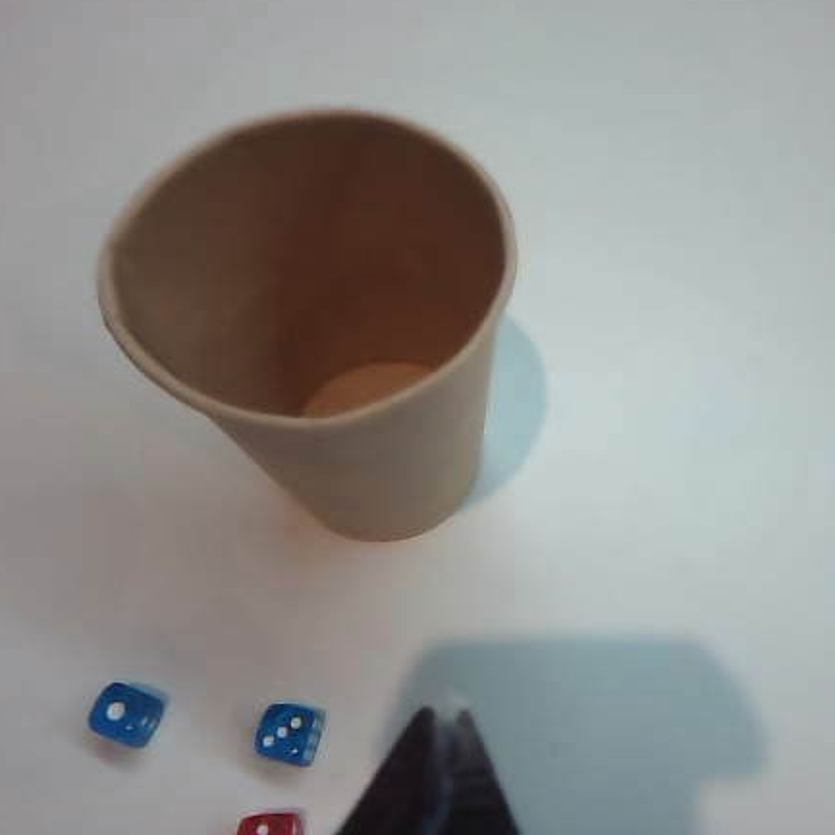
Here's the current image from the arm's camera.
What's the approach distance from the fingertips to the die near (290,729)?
approx. 2.5 in

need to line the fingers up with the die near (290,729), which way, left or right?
left

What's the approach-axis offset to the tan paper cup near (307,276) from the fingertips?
approx. 5.2 in

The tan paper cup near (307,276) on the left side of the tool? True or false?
true

